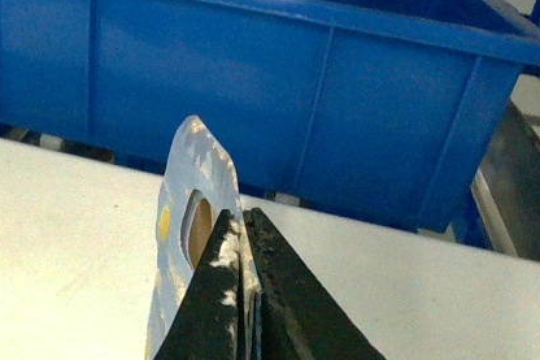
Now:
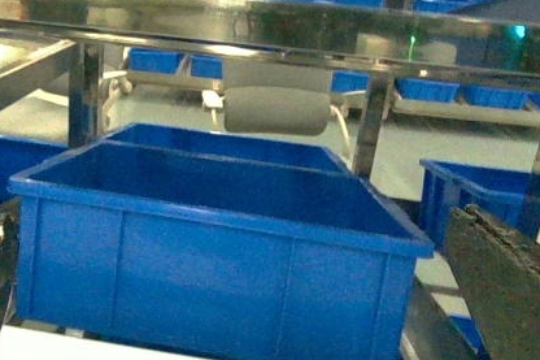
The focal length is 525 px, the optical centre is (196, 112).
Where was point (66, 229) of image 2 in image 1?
[24, 7]
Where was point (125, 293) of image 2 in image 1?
[104, 93]
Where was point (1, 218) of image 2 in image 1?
on the gripper
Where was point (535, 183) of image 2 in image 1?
out of view
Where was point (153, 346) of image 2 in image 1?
[144, 160]
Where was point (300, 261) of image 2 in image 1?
[340, 60]
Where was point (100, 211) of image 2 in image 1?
out of view
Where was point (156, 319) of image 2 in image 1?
[144, 128]
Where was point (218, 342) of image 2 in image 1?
hidden
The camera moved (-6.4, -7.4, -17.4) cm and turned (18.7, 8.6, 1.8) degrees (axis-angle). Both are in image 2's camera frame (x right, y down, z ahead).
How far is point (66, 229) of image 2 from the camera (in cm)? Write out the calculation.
In image 1: (24, 7)
Lens distortion: small
Without the rotation = (24, 7) rotated by (-18.7, -8.6, -1.8) degrees = (-67, 186)
Disparity in x = -67 - 66 = -133 px
Pixels from centre = -67 - 196 = -263 px
Depth = (focal length * move right - pixels from centre * move ahead) / disparity = (525 * (-6.4) - (-263) * (-17.4)) / (-133) = (-3360 - 4576.2) / (-133) = -7936.2 / (-133) = 59.7 cm
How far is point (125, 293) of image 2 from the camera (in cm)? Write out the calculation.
In image 1: (104, 93)
Lens distortion: small
Without the rotation = (104, 93) rotated by (-18.7, -8.6, -1.8) degrees = (15, 276)
Disparity in x = 15 - 125 = -110 px
Pixels from centre = 15 - 196 = -181 px
Depth = (focal length * move right - pixels from centre * move ahead) / disparity = (525 * (-6.4) - (-181) * (-17.4)) / (-110) = (-3360 - 3149.4) / (-110) = -6509.4 / (-110) = 59.2 cm
